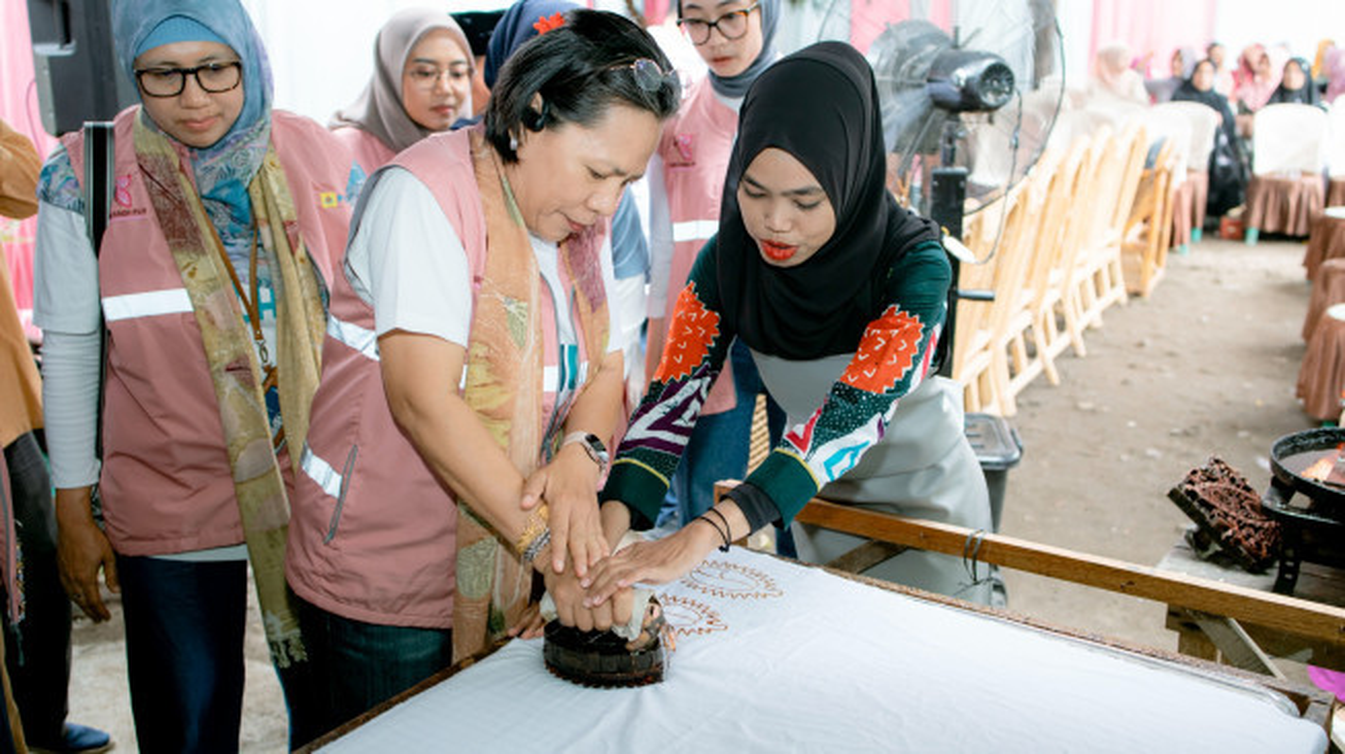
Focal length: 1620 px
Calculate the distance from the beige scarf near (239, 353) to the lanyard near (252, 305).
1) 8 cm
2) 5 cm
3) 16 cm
1)
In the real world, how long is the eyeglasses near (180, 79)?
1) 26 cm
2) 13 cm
2)
